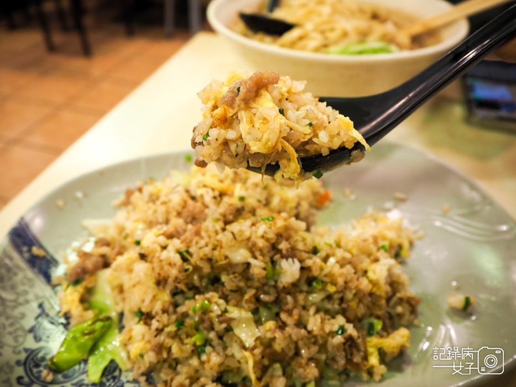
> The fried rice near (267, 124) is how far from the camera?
Approximately 195 millimetres.
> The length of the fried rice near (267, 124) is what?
Approximately 63 millimetres.
